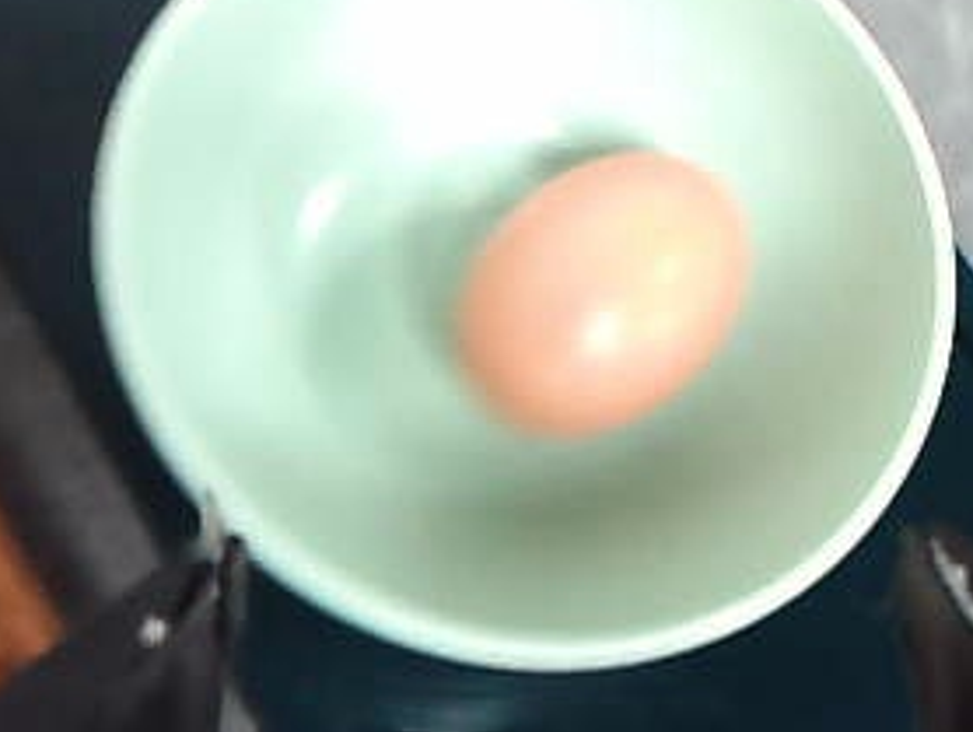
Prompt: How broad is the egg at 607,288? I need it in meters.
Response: 0.058m

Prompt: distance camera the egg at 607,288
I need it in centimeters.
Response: 27.7cm

